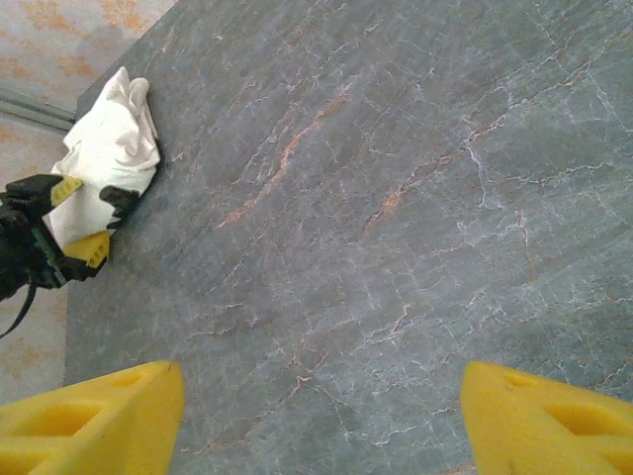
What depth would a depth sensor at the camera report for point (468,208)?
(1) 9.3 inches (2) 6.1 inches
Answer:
1
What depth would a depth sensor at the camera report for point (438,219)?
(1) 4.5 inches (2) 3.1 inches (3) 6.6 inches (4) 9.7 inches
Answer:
4
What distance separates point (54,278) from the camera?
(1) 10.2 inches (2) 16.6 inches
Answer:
2
